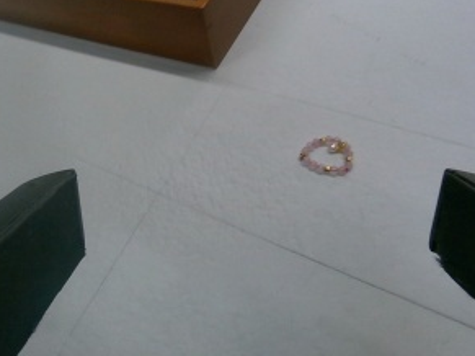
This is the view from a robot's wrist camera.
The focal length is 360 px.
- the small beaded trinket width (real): 30 mm
